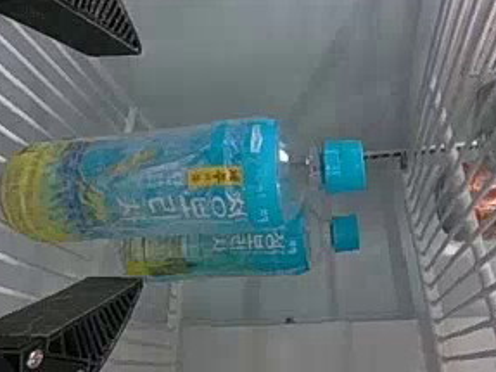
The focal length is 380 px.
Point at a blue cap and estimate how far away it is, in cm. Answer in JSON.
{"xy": [343, 156], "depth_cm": 21.2}
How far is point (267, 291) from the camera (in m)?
0.450
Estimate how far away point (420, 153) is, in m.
0.374
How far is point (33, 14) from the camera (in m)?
0.124
